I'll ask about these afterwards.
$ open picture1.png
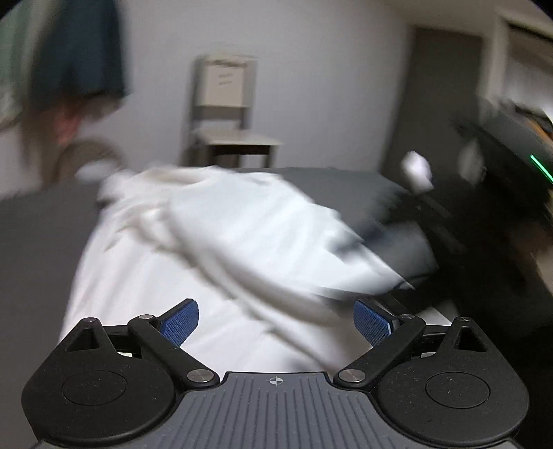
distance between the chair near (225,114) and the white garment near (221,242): 1.43 metres.
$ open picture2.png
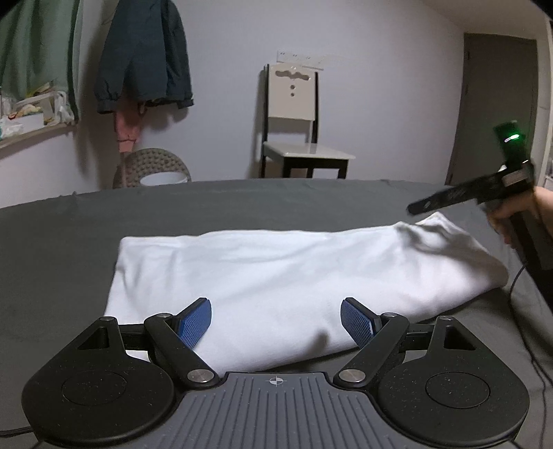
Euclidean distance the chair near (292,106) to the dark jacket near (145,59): 0.90 metres.
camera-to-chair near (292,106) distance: 1.41 metres.
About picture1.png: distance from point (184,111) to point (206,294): 1.50 metres.
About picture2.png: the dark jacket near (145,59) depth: 0.78 metres.
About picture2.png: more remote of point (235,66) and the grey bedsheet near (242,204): Point (235,66).
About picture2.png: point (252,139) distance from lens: 1.52 metres.
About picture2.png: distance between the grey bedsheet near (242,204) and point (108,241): 0.22 metres.
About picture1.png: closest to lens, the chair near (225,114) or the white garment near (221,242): The white garment.
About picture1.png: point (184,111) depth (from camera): 1.40 metres.
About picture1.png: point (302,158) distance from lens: 2.01 metres.
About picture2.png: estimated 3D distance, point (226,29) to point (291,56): 0.43 metres.
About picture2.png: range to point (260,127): 1.49 metres.
